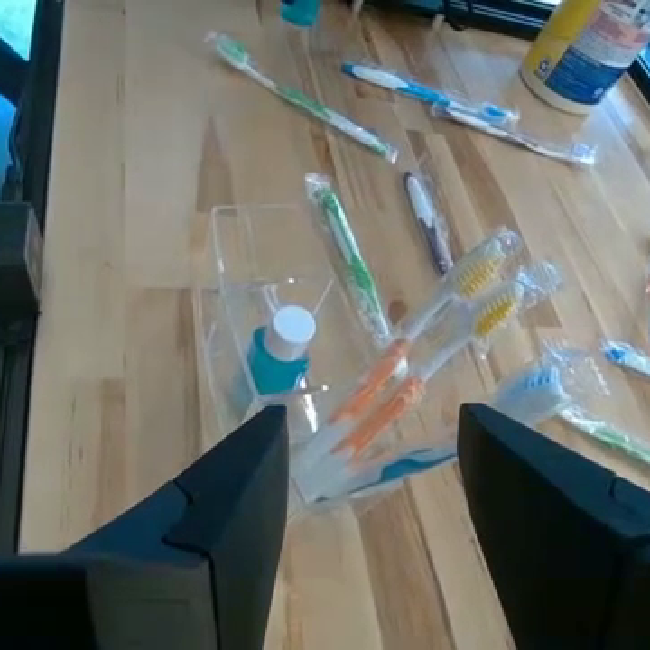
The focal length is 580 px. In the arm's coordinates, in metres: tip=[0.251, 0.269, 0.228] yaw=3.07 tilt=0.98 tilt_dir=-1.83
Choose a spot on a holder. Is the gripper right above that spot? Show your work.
Holder: pixel (233, 327)
Spot straight below the gripper: (223, 607)
Offset right in the picture ≈ -0.009 m
Offset up in the picture ≈ 0.172 m
Picture right, in the arm's axes = (cos(yaw), sin(yaw)) = (cos(3.07), sin(3.07)) = (-0.997, 0.072)
Picture up, in the arm's axes = (-sin(yaw), cos(yaw)) = (-0.072, -0.997)
Move = offset right · picture right + offset up · picture up = -0.009 · (-0.997, 0.072) + 0.172 · (-0.072, -0.997) = (-0.003, -0.172) m
Target = tip + move = (0.251, 0.269) + (-0.003, -0.172) = (0.248, 0.097) m
Length of the move = √((-0.003)² + (-0.172)²) = 0.172 m
Lined up (within 0.02 m)? 0.172 ≥ 0.02, so no
